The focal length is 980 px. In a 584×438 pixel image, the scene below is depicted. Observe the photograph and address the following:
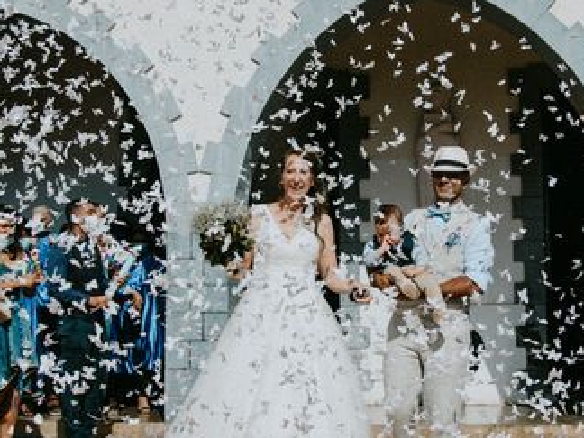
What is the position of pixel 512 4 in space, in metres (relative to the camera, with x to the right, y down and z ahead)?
(1.70, -1.65, 7.45)

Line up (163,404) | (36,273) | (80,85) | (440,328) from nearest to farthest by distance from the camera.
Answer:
(440,328) < (36,273) < (163,404) < (80,85)

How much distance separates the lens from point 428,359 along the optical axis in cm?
460

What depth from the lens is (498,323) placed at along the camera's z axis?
8.85 meters

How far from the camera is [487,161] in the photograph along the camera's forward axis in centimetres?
901

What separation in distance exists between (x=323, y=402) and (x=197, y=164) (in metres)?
3.54

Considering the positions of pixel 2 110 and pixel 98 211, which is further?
pixel 2 110

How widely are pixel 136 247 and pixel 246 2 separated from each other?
231cm

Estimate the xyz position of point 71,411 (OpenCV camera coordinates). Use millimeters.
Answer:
(-1464, 1280, 6647)

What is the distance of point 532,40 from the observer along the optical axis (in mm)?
7502

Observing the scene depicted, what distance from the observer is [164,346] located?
7.99 metres

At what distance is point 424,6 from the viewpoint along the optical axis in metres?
8.72

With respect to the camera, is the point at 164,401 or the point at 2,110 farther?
the point at 2,110

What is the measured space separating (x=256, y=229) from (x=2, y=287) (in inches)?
83.0

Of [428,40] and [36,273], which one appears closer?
[36,273]

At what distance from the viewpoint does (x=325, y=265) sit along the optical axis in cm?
499

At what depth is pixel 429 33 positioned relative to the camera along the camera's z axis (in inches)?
359

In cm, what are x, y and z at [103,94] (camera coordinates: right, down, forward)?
(-183, -122, 963)

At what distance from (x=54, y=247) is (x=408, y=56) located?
404 cm

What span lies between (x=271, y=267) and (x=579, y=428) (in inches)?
143

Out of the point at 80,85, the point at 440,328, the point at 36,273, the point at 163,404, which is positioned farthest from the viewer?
the point at 80,85

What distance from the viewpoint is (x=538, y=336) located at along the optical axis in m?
8.76

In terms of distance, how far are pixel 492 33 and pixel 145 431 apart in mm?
4685
